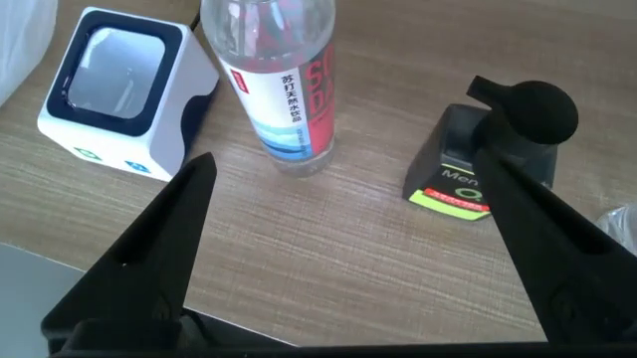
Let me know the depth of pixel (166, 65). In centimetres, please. 23.6 cm
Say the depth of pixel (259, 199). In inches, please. 10.7 in
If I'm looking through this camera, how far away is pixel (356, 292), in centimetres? 24.8 cm
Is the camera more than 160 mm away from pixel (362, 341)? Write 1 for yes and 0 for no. 1
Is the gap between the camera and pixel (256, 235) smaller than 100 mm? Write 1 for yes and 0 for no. 0
